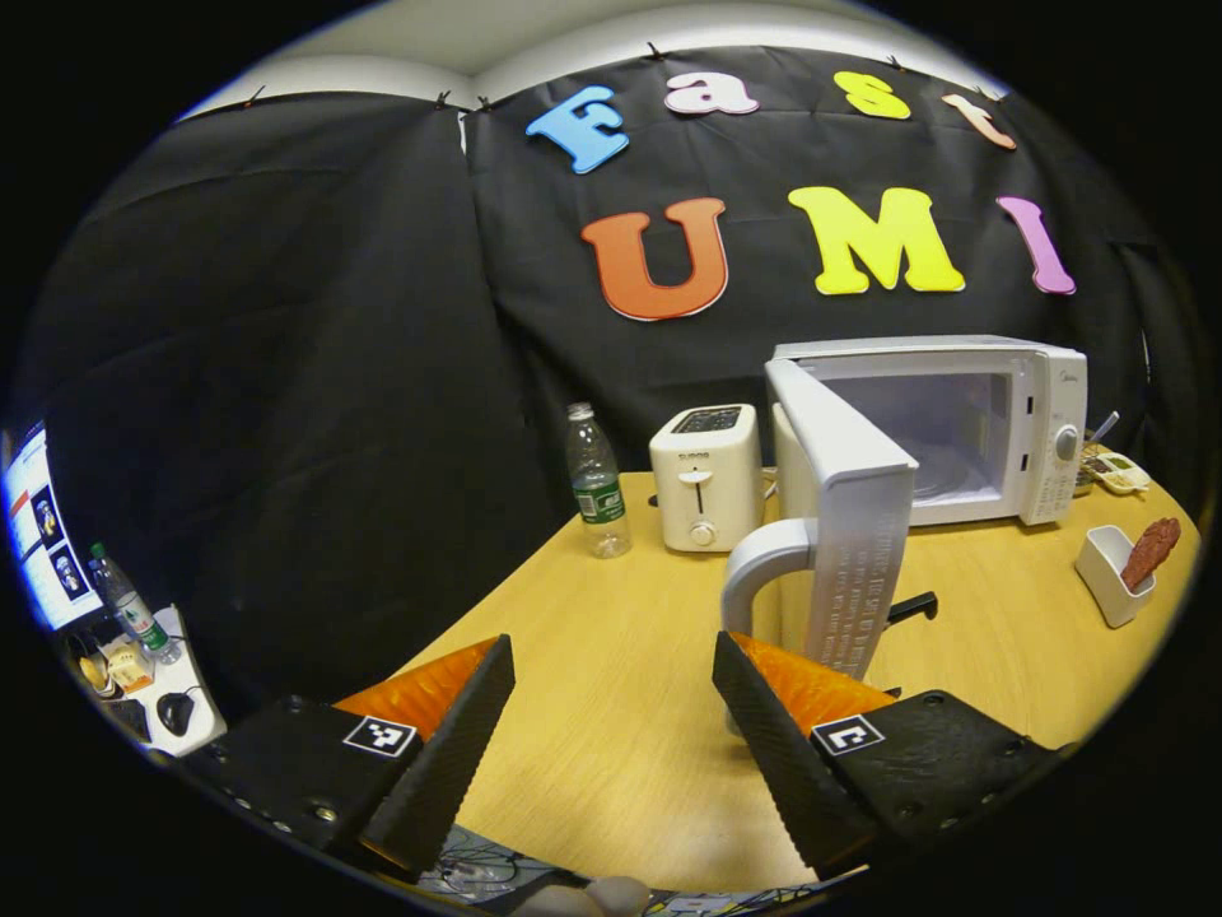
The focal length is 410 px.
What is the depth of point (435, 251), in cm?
65.9
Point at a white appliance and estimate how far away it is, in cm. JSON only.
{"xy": [704, 443], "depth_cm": 42.2}
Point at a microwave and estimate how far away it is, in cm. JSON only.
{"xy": [929, 424], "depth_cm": 45.5}
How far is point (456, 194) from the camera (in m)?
0.663
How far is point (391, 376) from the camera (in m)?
0.641
